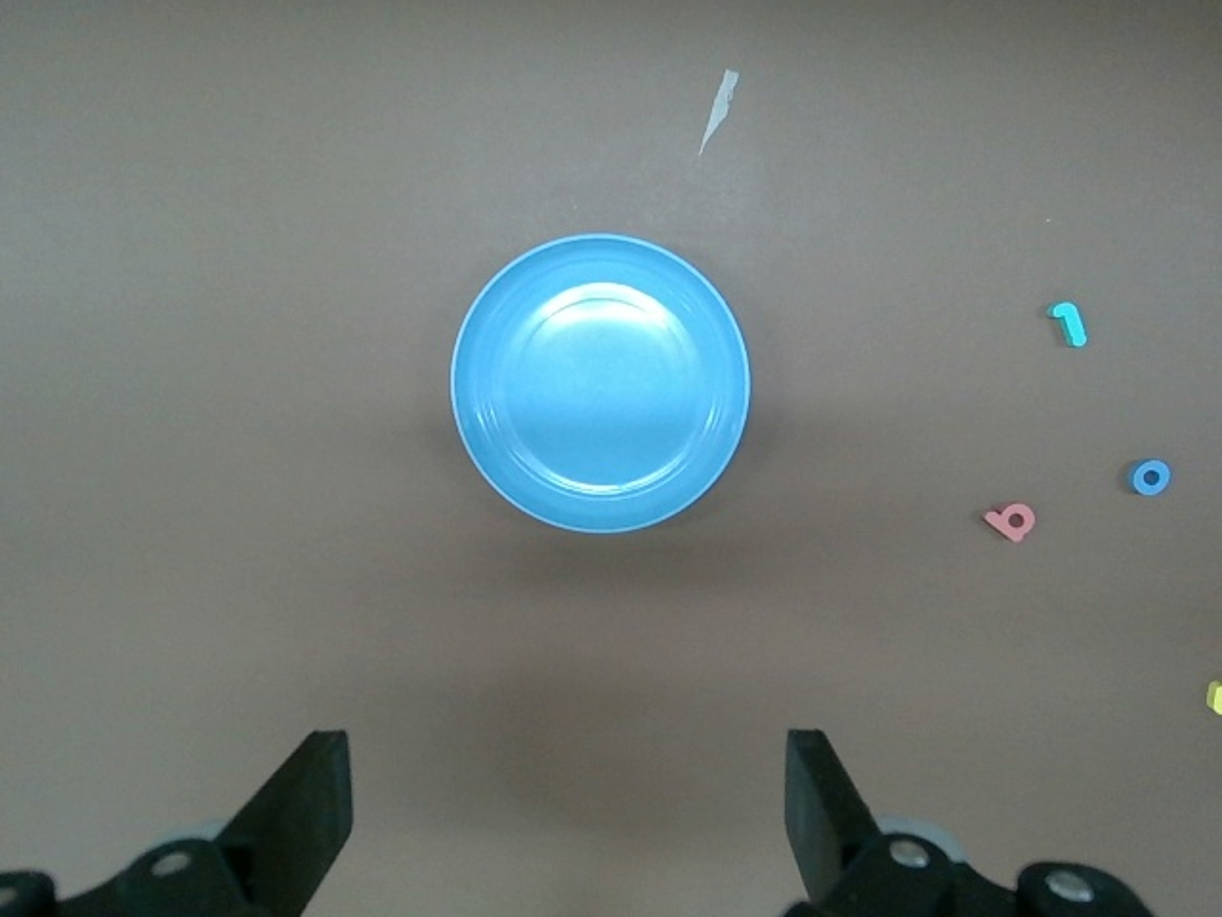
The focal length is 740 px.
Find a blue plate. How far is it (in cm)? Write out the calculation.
Position in the image: (600, 377)
Edge pixels: (451, 383), (749, 383)
Apparent size = 749 - 451 = 298 px
Physical size ≈ 19.8 cm
Depth = focal length · physical size / apparent size = 740 · 19.8 / 298 = 49.2 cm
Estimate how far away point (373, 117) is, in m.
0.48
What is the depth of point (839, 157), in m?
0.48
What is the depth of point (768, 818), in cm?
57.8
